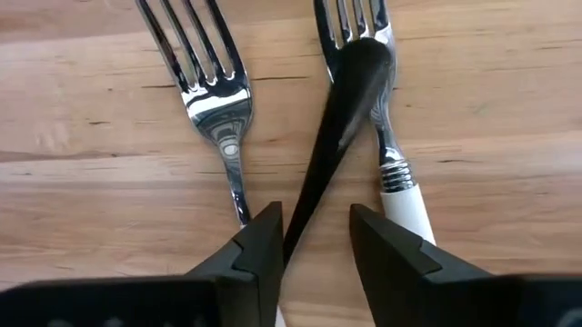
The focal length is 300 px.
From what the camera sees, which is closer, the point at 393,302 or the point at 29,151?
the point at 393,302

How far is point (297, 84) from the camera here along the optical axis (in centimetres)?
10.4

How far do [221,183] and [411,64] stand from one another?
0.080 m

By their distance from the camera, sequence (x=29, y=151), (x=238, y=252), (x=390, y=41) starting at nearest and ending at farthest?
(x=238, y=252)
(x=390, y=41)
(x=29, y=151)

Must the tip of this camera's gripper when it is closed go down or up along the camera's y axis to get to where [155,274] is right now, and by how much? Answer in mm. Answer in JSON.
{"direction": "down", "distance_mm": 27}

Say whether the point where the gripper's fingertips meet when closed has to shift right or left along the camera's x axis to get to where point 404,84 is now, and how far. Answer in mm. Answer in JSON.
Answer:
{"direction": "right", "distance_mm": 26}

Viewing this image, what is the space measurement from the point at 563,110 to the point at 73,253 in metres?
0.192

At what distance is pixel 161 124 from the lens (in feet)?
0.365

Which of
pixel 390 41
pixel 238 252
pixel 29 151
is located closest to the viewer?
pixel 238 252

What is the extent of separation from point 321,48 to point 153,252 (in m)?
0.102

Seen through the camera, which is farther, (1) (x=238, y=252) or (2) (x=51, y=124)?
(2) (x=51, y=124)

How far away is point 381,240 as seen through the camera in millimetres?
76

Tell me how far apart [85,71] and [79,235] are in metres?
0.067

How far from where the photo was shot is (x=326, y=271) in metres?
0.112

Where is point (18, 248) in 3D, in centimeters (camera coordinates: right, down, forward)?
(-11.9, 3.7, 12.4)

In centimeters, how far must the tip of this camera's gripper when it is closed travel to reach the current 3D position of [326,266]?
2.1

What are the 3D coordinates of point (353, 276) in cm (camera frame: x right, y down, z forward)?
(2.1, 4.3, 11.1)

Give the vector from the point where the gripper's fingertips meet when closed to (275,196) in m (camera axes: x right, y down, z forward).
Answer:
(-0.019, -0.006, 0.001)

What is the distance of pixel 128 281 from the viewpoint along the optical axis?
0.034 metres

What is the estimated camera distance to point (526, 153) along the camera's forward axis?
10.0 centimetres

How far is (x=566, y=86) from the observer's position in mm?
96

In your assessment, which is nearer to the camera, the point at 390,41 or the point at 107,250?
the point at 390,41

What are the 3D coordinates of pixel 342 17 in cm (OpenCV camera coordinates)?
(1.6, -4.9, 9.9)

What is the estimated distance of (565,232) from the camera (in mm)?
101

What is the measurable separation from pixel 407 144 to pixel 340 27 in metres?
0.047

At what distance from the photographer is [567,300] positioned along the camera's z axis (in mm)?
36

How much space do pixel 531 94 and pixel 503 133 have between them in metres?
0.016
